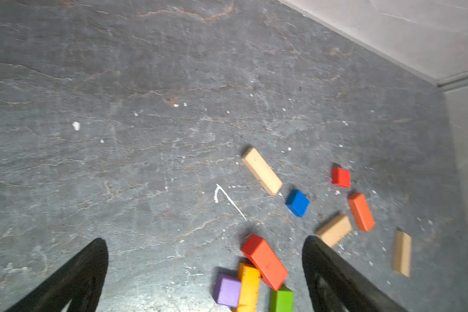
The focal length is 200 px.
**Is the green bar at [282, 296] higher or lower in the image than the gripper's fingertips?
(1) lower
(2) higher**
(1)

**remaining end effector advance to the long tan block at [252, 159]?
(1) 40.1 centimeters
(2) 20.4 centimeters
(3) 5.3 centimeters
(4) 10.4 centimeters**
(2)

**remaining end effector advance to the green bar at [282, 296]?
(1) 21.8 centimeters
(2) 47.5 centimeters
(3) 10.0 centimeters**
(3)

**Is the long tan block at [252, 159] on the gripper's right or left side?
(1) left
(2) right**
(2)

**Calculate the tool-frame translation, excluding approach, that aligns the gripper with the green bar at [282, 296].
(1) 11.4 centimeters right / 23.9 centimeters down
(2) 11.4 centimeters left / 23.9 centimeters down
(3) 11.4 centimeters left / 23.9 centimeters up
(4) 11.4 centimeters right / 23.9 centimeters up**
(1)

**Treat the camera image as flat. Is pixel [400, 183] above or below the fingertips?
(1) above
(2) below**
(1)

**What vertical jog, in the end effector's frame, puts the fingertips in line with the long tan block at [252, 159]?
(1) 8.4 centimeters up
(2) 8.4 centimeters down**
(2)

